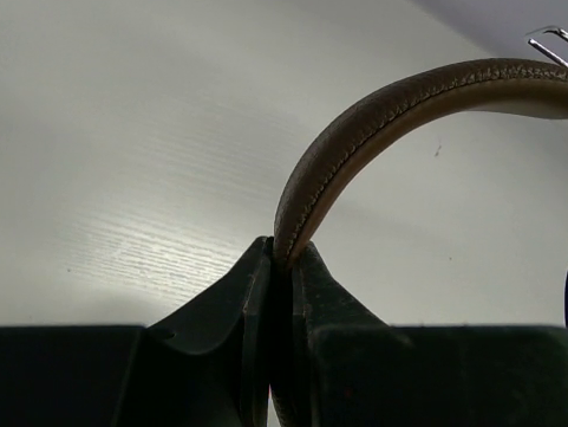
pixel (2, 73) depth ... 11 inches
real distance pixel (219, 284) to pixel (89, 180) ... 8 inches
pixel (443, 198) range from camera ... 18 inches
